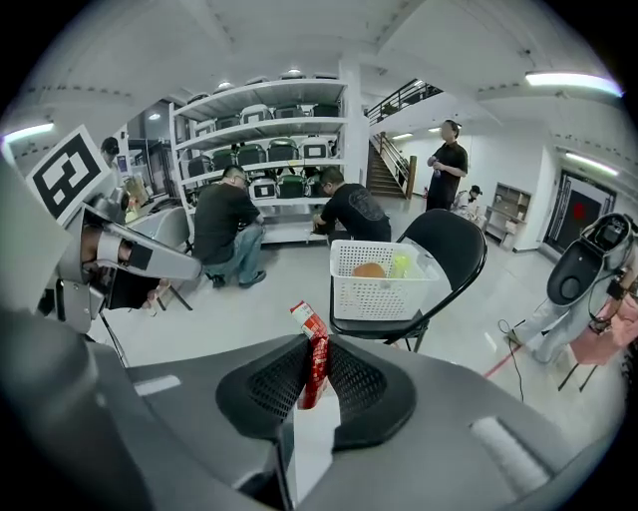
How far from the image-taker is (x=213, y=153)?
129.4 cm

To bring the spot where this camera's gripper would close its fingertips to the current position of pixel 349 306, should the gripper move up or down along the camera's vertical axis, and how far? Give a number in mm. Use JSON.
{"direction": "down", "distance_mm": 104}

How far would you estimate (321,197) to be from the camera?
1600 millimetres

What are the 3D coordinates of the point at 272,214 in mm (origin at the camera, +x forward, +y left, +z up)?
(2302, 746, 737)

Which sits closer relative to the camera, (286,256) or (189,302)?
(189,302)

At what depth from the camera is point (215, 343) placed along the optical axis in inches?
32.58

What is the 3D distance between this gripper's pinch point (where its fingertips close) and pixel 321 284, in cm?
123.7

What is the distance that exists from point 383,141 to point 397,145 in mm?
888

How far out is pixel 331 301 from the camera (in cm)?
62.9

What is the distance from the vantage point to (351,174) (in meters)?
1.734

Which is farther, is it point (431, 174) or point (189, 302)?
point (431, 174)

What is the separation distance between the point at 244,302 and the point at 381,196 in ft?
14.292

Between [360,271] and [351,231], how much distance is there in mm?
645

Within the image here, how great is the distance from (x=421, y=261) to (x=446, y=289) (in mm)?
1142

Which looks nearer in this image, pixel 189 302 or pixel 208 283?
pixel 189 302

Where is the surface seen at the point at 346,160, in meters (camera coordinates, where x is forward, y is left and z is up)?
(1.357, -0.277, 1.016)

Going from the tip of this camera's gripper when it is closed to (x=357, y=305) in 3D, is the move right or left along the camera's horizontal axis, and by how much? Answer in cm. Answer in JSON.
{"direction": "right", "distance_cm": 13.4}

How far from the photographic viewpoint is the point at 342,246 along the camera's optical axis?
25.08 inches

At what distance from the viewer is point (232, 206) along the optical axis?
100.7 centimetres

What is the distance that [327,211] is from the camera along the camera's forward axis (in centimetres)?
123.5

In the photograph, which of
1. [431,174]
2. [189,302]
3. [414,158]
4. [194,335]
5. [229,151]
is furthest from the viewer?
[431,174]

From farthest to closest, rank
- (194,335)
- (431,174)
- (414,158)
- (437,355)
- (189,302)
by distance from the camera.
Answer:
1. (431,174)
2. (414,158)
3. (189,302)
4. (194,335)
5. (437,355)

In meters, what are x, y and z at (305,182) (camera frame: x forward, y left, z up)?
(1.547, 0.150, 0.858)

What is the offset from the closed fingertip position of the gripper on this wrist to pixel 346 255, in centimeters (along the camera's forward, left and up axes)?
(54.5, -12.6, 7.5)

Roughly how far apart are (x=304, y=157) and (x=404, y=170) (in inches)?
159.05

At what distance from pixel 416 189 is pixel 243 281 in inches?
243.53

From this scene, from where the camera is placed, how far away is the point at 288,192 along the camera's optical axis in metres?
1.538
